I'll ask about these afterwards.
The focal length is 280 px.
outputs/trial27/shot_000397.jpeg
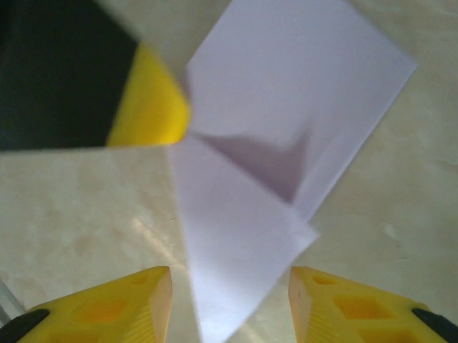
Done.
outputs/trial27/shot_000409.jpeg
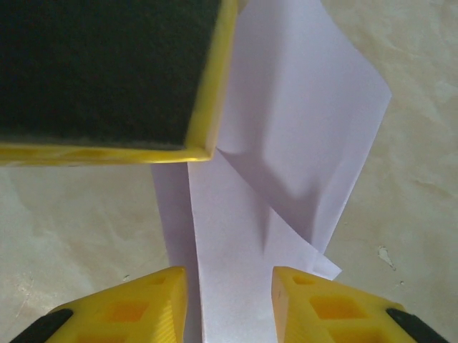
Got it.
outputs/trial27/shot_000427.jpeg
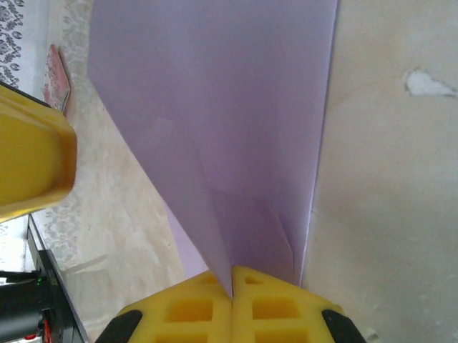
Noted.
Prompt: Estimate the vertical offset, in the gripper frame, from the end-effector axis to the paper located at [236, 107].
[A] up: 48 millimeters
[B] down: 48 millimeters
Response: [A]

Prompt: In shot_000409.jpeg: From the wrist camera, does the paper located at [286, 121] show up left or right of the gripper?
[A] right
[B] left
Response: [A]

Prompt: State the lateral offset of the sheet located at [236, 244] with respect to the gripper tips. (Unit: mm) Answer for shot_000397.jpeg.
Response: right: 4 millimeters

